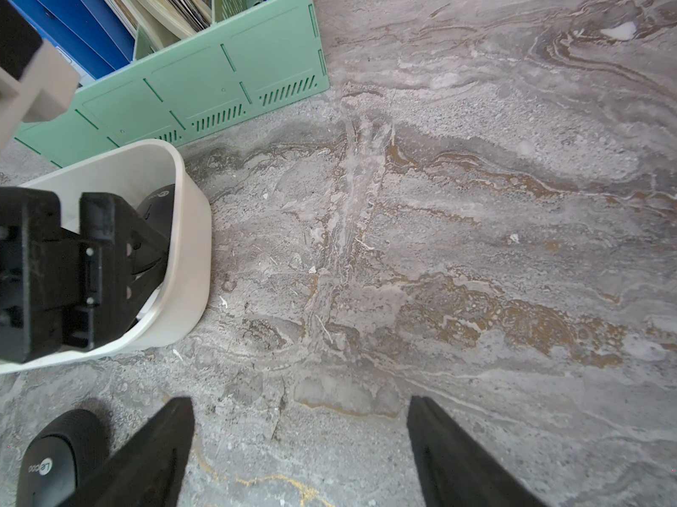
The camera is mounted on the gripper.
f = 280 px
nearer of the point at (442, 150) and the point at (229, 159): The point at (442, 150)
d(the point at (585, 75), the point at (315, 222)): 23.9 centimeters
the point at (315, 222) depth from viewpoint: 24.6 centimeters
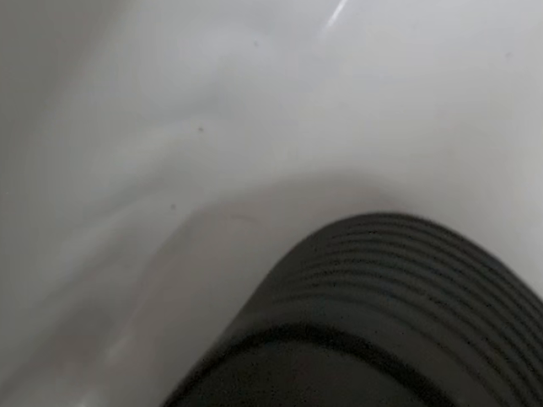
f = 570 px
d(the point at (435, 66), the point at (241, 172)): 3.7 centimeters
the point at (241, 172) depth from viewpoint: 10.1 centimeters
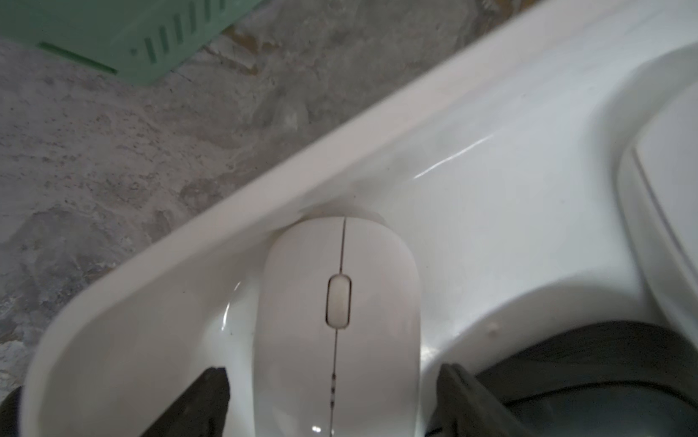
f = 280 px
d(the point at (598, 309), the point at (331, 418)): 10.5 centimeters
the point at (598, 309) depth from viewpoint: 11.2 centimeters
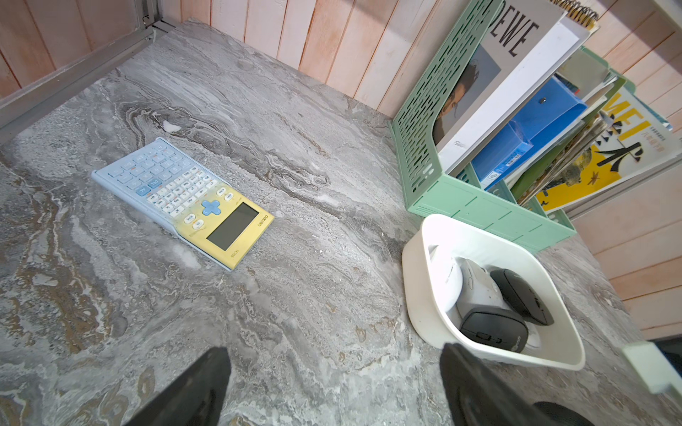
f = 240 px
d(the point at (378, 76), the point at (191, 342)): 55.3 centimeters
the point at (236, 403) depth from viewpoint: 19.4 centimeters
